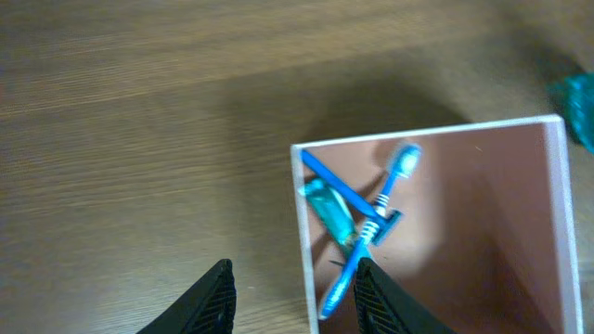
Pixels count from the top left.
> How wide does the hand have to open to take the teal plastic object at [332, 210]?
28 mm
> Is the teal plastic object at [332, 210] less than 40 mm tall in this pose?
Yes
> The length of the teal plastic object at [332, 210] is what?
71 mm
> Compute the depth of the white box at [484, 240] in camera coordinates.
306 mm
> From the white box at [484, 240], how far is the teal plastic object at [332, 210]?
162 mm
